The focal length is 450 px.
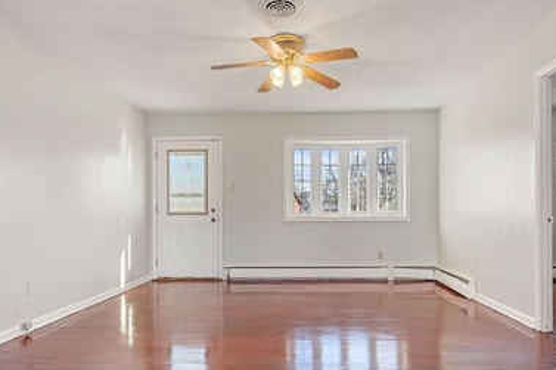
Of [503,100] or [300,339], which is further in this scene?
[503,100]

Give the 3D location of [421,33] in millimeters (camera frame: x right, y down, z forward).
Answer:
(1184, -1246, 3754)

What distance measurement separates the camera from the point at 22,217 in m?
3.78

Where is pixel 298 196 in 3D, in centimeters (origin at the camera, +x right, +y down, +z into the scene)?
(32, 19, 689)

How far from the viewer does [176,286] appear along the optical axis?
20.3ft

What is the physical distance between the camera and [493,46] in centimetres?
406

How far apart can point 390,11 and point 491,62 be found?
5.78 feet

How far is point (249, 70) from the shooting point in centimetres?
476

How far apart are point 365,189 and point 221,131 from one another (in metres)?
2.33

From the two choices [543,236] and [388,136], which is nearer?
[543,236]

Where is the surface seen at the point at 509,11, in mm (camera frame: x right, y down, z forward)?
(1706, -1274, 3332)

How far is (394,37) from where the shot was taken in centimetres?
384

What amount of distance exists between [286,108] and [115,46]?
2.90 meters

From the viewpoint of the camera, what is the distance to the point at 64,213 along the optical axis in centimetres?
440

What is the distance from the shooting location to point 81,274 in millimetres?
4726

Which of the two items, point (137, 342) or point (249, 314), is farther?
point (249, 314)

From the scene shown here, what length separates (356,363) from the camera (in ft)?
9.45

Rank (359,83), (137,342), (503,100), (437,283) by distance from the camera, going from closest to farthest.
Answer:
(137,342), (503,100), (359,83), (437,283)

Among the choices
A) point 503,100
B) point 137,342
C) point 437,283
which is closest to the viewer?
point 137,342

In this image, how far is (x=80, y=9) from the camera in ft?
11.0

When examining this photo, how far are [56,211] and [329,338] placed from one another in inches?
108

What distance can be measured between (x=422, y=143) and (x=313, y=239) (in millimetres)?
2159

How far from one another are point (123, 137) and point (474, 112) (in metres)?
4.32
